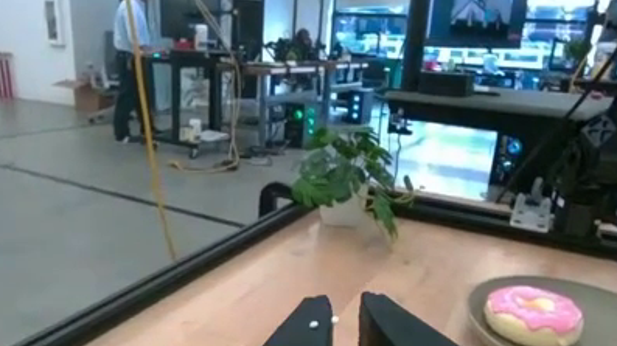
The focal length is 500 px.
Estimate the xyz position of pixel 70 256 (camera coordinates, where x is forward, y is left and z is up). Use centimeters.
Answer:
(224.8, 109.4, -38.6)

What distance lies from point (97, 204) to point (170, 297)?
8.989 ft

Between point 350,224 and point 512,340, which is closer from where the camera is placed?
point 512,340

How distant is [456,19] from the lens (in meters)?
1.25

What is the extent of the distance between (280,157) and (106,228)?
1.96 m

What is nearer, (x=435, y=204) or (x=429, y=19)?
(x=435, y=204)

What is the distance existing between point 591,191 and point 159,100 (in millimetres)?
4388

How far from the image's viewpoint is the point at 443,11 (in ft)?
3.93

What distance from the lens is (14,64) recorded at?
534.0 cm

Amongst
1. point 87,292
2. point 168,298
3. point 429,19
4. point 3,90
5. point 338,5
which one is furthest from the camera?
point 3,90

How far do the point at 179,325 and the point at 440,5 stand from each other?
1.00 m

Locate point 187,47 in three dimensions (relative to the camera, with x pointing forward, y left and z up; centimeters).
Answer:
(425.6, 101.1, 103.8)

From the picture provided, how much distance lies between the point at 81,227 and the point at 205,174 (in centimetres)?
123.2

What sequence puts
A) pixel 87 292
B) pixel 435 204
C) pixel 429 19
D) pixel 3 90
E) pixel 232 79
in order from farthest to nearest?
pixel 3 90, pixel 232 79, pixel 87 292, pixel 429 19, pixel 435 204

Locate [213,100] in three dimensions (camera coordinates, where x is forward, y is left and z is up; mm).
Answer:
(4317, 807, 611)

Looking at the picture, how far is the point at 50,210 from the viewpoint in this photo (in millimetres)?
2813

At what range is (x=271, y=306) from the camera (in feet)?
1.56

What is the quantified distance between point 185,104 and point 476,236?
4120 millimetres

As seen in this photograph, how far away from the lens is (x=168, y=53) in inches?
165.90

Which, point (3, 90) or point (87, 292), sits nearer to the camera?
point (87, 292)

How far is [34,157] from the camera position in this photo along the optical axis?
3915mm

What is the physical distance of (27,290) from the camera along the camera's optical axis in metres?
1.93

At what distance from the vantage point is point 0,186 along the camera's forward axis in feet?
10.37
